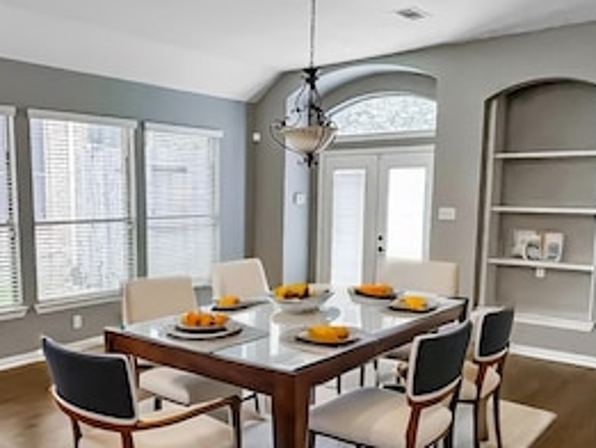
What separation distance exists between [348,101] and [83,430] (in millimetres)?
5169

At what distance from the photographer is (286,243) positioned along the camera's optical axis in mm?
6812

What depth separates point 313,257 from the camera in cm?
717

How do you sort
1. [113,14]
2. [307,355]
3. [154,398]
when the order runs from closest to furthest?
[307,355], [154,398], [113,14]

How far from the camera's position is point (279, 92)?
22.1 feet

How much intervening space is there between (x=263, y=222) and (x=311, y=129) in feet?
11.7

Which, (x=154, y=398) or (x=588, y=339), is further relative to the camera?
(x=588, y=339)

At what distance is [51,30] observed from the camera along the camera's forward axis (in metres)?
4.41

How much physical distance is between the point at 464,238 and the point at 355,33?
6.87ft

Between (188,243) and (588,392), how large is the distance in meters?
3.89

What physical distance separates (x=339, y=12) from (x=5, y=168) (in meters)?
2.87

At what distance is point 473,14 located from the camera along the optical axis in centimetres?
473

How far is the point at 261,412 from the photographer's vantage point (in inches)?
149

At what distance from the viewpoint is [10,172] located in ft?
14.7

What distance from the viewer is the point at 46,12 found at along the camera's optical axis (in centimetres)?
417

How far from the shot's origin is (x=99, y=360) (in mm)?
1911

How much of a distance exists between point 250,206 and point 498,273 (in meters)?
2.81

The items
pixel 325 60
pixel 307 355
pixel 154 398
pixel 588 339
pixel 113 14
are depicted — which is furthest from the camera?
pixel 325 60

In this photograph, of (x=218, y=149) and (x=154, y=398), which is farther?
(x=218, y=149)

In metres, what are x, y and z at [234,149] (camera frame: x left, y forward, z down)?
(0.79, 6.70, -0.83)

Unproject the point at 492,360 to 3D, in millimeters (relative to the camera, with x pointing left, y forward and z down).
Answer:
(-949, 3044, 700)

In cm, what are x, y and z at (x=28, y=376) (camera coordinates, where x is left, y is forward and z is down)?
(217, 433, 122)

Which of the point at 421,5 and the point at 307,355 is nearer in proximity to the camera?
the point at 307,355
